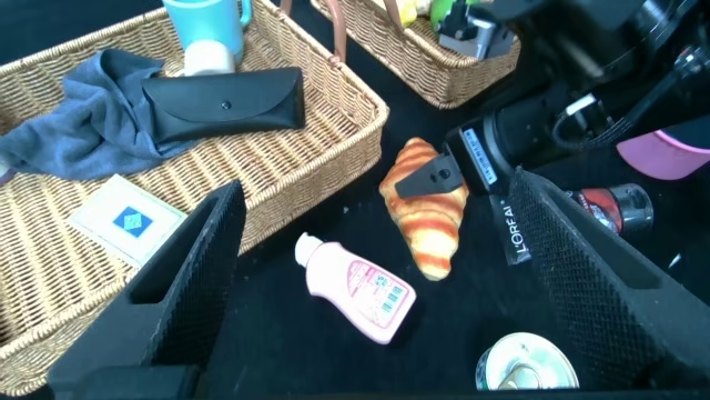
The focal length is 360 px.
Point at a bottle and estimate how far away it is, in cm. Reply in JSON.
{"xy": [368, 293], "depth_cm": 29.5}
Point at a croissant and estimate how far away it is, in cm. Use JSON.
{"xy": [427, 216], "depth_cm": 32.3}
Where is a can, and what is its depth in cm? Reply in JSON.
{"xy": [524, 365], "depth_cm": 26.4}
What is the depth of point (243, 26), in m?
0.469
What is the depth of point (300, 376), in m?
0.290
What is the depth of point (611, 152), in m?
0.408
